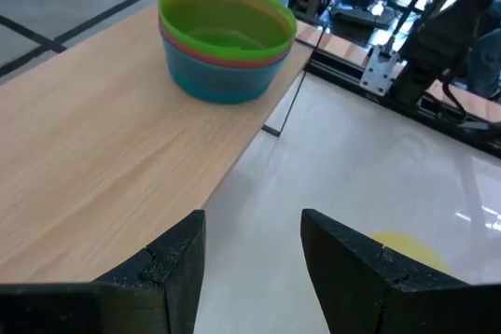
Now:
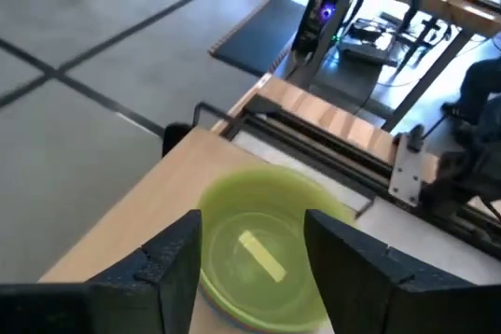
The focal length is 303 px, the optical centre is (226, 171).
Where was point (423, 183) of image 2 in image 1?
[391, 80]
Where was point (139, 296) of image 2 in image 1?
on the gripper
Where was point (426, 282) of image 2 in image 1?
on the gripper
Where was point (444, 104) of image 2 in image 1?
hidden
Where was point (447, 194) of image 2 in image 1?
[408, 79]
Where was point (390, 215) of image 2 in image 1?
[360, 105]
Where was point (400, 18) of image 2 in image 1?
out of view
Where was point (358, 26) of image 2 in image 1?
out of view
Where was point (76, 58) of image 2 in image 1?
[72, 30]
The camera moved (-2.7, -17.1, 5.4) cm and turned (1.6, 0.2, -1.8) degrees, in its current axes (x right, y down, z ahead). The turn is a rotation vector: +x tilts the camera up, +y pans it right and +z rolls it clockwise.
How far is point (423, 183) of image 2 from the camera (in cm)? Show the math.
Same point in image 1: (391, 80)
Lens distortion: small
Without the rotation = (391, 80) rotated by (-1.6, -0.2, 1.8) degrees = (391, 94)
Disparity in y = 94 - 183 = -89 px
Pixels from centre = 94 - 171 = -77 px
Depth = (focal length * move down - pixels from centre * move ahead) / disparity = (303 * (-17.1) - (-77) * 5.4) / (-89) = (-5181.3 - (-415.8)) / (-89) = -4765.5 / (-89) = 53.5 cm
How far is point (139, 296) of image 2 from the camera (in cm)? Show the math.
Same point in image 1: it moves with the camera, so can't triangulate
Depth by eye ~ 5.0 cm
